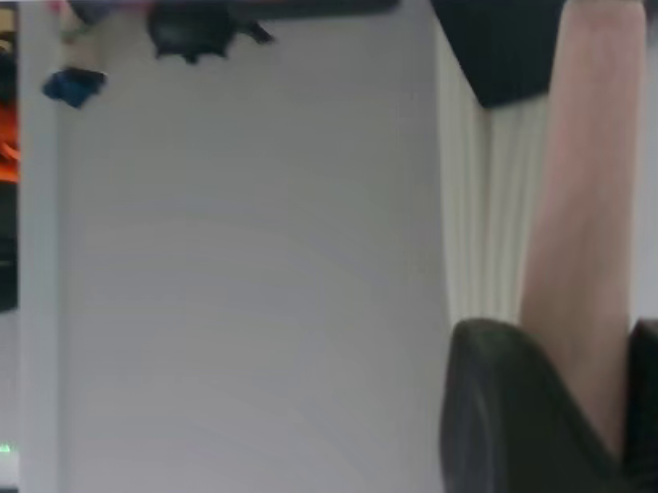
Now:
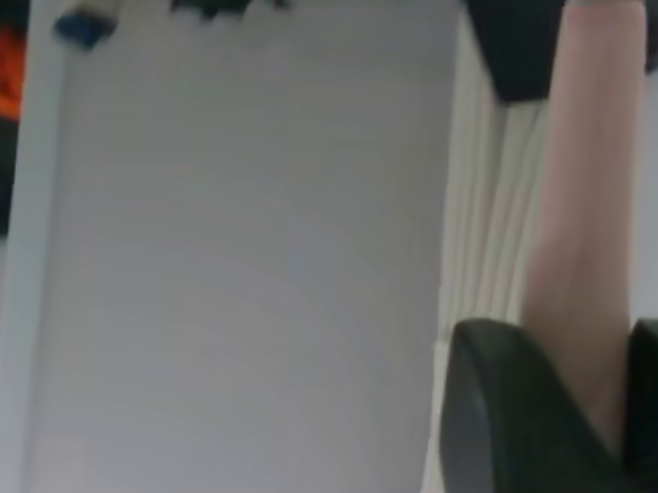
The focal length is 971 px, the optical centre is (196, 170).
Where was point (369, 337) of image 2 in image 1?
[388, 355]
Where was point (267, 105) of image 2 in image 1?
[260, 139]
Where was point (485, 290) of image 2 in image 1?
[495, 292]
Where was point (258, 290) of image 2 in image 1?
[272, 321]
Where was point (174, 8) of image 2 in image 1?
[158, 56]
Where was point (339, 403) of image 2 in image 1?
[366, 424]
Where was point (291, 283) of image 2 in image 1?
[304, 311]
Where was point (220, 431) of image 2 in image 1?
[252, 467]
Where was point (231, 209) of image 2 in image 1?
[236, 244]
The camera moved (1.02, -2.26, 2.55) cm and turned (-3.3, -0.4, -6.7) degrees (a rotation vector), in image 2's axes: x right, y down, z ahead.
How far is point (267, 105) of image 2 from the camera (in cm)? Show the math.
Same point in image 1: (260, 139)
Lens distortion: small
Without the rotation = (260, 139) rotated by (3.3, 0.4, 6.7) degrees = (273, 91)
Parallax in y = 91 - 105 = -14 px
Pixels from centre = 91 - 170 = -79 px
Depth = (focal length × move down - pixels from centre × move ahead) / parallax = (971 × (-2.26) - (-79) × 2.55) / (-14) = (-2194.46 - (-201.45)) / (-14) = -1993.01 / (-14) = 142.4 cm
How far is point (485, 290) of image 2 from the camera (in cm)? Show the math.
Same point in image 1: (495, 292)
Lens distortion: small
Without the rotation = (495, 292) rotated by (3.3, 0.4, 6.7) degrees = (487, 270)
Parallax in y = 270 - 290 = -20 px
Pixels from centre = 270 - 170 = 100 px
Depth = (focal length × move down - pixels from centre × move ahead) / parallax = (971 × (-2.26) - 100 × 2.55) / (-20) = (-2194.46 - 255) / (-20) = -2449.46 / (-20) = 122.5 cm
